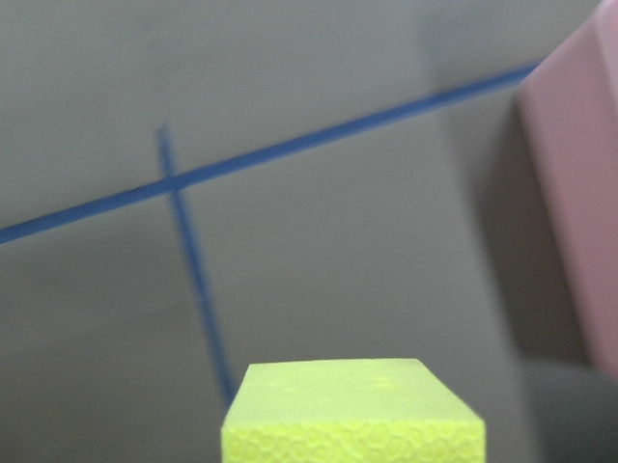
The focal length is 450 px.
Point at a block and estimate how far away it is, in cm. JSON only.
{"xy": [368, 410], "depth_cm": 9.6}
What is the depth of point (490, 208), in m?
0.316
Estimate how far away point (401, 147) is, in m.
0.314
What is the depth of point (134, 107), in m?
0.306
